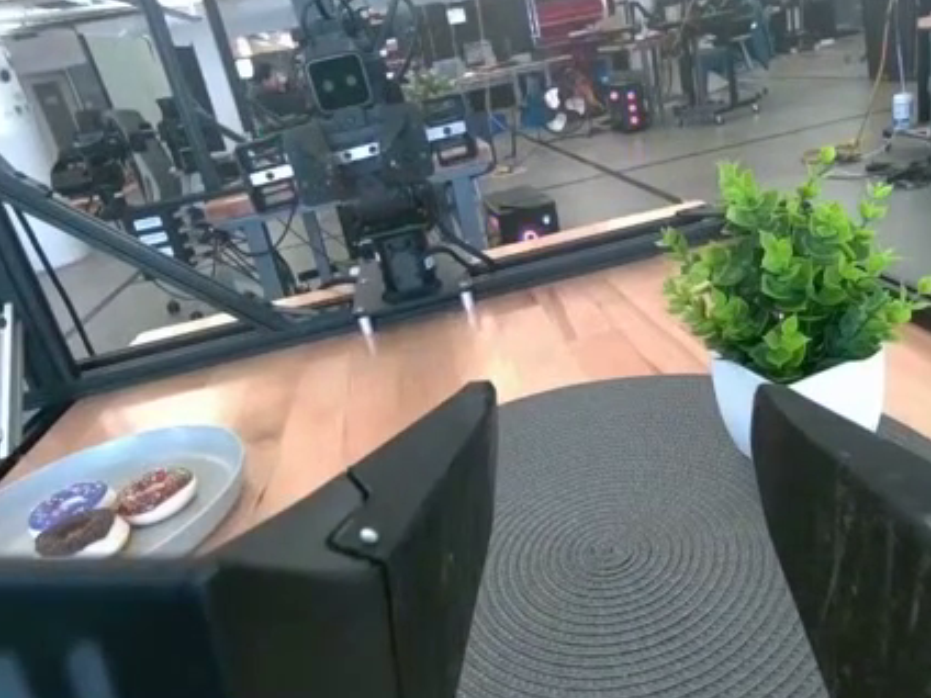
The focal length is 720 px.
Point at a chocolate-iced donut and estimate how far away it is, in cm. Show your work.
Position in the image: (86, 534)
Endpoints: (40, 533), (128, 533)
Apparent span = 128 - 40 = 88 px
Actual span ≈ 5.0 cm
Distance from the camera = focal length × actual span / apparent span = 720 × 5.0 / 88 = 40.9 cm
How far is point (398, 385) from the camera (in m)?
0.590
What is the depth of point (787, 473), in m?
0.093
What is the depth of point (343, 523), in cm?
6.4
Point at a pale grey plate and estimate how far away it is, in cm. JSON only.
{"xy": [203, 448], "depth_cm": 52.0}
